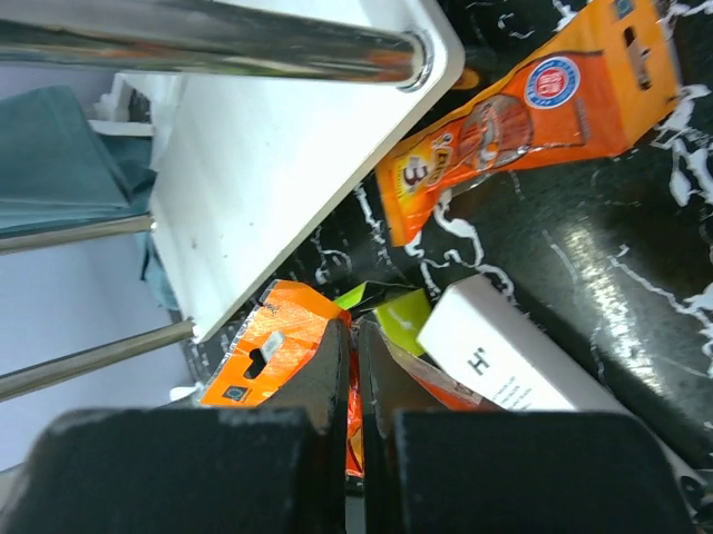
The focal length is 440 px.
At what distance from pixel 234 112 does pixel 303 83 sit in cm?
9.9

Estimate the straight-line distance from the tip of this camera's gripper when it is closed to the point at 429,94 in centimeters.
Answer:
13.6

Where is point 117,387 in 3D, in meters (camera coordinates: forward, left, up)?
(0.819, 0.461, -0.220)

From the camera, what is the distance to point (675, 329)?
219 mm

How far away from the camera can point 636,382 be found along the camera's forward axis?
0.786 ft

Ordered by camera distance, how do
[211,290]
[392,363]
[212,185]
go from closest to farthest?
[392,363], [212,185], [211,290]

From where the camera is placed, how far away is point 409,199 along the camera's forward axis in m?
0.281

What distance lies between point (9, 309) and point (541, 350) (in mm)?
885

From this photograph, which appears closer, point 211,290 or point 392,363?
point 392,363

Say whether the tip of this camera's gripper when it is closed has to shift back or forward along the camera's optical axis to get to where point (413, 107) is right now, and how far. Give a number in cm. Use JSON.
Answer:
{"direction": "forward", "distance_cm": 7.8}

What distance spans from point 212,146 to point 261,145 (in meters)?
0.089

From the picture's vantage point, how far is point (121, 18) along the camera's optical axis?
0.409ft

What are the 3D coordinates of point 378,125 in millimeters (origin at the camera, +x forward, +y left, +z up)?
(248, -10, 83)

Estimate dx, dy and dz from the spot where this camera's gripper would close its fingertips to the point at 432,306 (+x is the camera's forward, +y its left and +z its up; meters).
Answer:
(0.188, -0.057, -0.007)

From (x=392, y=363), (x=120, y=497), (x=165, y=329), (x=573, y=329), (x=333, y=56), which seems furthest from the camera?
(x=165, y=329)

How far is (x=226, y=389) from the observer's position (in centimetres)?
15.9

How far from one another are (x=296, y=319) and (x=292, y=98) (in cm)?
20.2

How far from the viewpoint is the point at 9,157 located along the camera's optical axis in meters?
0.476

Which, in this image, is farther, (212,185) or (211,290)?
(211,290)

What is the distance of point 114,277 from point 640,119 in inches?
36.53

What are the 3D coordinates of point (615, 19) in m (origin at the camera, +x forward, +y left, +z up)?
(0.191, -0.113, 0.112)

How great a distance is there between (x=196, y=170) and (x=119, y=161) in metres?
0.218

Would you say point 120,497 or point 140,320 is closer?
point 120,497

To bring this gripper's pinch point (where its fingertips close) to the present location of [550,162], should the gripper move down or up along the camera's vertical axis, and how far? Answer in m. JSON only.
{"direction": "up", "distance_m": 0.073}

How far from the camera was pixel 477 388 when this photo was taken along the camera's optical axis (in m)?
0.279

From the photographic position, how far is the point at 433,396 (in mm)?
80

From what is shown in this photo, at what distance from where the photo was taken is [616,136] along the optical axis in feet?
0.642
